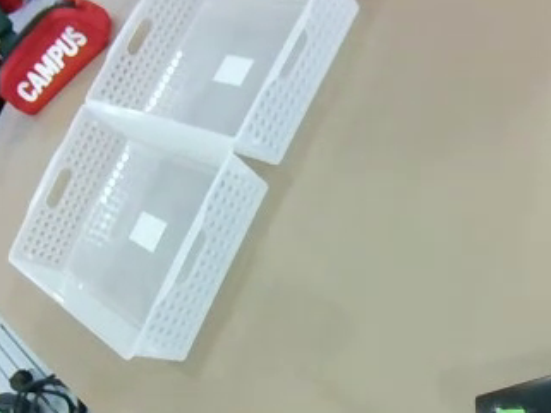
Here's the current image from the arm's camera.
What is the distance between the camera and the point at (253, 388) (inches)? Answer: around 21.0in
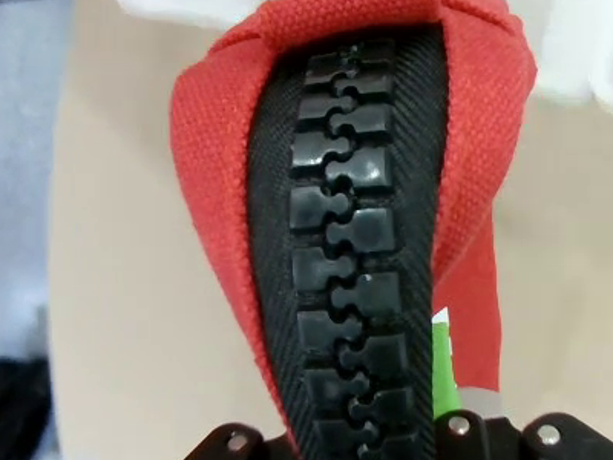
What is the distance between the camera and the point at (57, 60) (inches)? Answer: around 51.3in
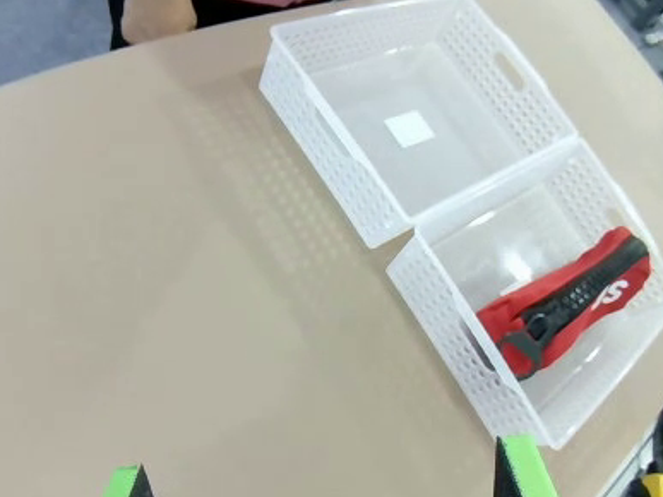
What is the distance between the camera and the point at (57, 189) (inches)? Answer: around 18.1in
